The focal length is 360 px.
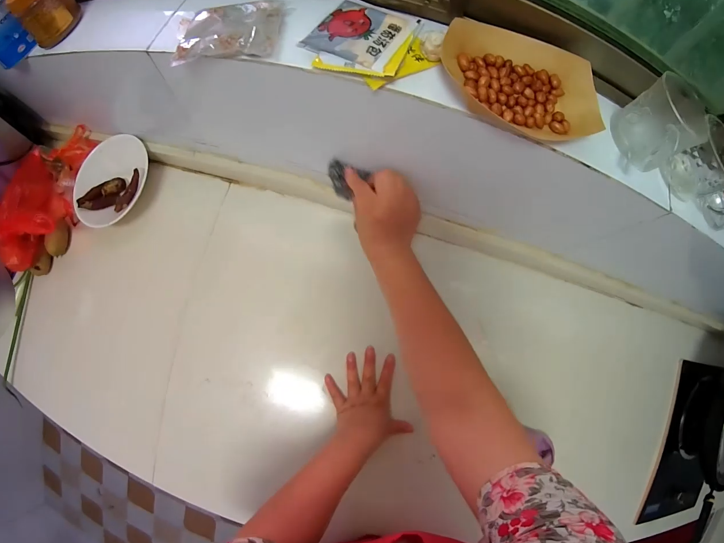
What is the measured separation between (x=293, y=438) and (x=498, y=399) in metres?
0.335

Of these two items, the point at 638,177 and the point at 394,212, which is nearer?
the point at 638,177

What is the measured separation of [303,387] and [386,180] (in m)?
0.351

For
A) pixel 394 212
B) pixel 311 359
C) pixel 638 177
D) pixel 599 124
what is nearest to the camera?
pixel 599 124

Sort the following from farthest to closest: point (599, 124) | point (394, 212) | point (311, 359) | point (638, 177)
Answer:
point (311, 359)
point (394, 212)
point (638, 177)
point (599, 124)

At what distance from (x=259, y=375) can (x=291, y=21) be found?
1.630 feet

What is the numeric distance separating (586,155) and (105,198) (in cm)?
74.7

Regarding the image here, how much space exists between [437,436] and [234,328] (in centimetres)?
37.5

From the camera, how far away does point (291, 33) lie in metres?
0.276

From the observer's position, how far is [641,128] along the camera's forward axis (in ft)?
0.814

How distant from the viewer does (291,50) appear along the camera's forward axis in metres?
0.275

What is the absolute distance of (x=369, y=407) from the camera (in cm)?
50.9

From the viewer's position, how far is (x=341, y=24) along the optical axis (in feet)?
0.859

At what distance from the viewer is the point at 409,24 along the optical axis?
0.270 meters

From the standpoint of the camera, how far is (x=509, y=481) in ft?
0.786

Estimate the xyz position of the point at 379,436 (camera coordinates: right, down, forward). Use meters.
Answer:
(0.024, 0.236, 0.469)

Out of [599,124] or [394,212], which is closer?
[599,124]

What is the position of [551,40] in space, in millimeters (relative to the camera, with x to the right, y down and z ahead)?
(209, -256, 290)

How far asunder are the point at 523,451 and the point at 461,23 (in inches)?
15.75

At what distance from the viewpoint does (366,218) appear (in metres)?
0.436

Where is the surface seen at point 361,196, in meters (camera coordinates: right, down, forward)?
(-0.001, -0.094, 0.437)

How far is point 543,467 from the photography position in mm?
245
